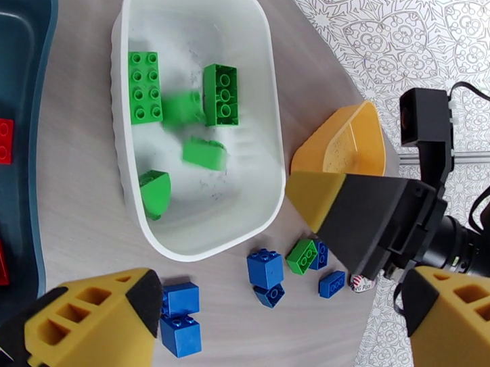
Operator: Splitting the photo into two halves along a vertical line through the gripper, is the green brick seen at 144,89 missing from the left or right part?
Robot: right
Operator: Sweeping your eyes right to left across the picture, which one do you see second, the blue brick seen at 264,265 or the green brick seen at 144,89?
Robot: the green brick
